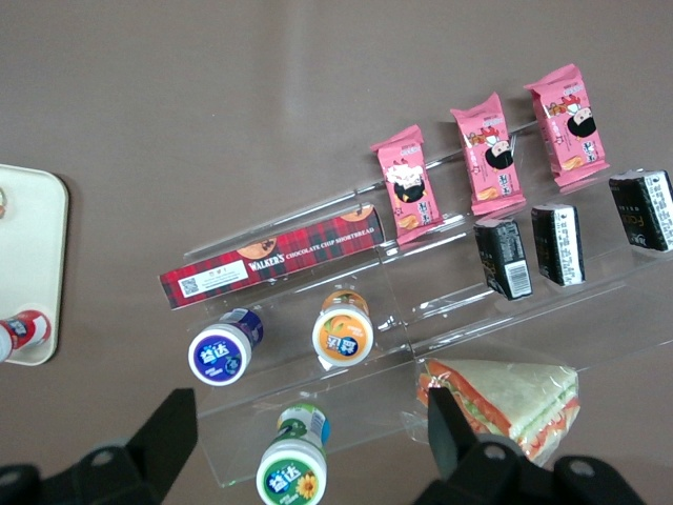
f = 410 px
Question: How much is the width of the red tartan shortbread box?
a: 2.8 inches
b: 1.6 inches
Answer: b

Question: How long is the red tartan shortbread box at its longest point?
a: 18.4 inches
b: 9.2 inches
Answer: b

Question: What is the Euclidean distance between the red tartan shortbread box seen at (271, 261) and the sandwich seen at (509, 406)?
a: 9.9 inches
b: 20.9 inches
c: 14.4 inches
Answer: a

